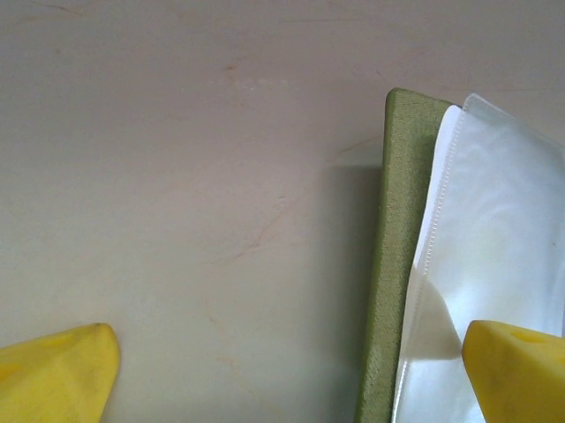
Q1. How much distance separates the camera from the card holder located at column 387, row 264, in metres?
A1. Depth: 0.100 m.

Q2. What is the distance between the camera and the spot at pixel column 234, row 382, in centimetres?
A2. Maybe 10.1 cm.

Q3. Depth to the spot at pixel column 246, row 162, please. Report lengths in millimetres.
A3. I'd estimate 110 mm.

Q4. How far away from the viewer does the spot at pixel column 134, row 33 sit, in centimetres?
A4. Maybe 10.7 cm.

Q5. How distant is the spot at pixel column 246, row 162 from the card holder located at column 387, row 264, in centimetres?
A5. ~5.3 cm

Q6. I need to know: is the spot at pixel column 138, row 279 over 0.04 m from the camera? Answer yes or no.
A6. Yes.

